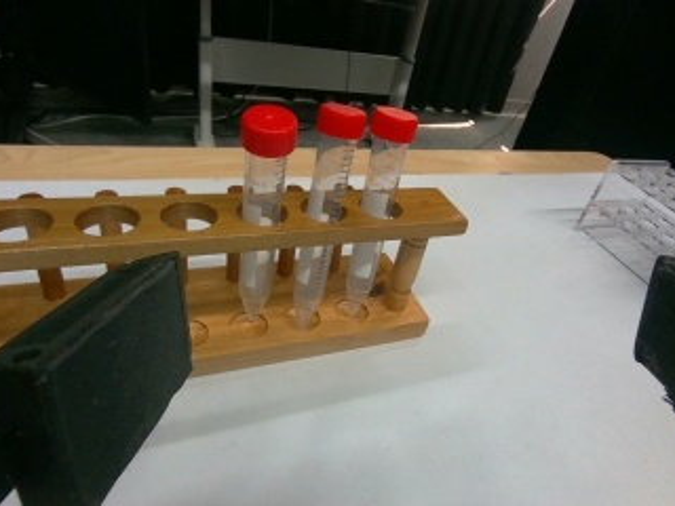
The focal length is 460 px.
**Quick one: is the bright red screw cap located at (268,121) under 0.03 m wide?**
Yes

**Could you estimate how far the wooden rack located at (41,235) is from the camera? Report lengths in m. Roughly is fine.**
0.16 m

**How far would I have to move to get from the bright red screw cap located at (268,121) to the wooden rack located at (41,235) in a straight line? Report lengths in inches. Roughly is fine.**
4 in

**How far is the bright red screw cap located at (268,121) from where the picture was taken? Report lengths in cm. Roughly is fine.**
17 cm

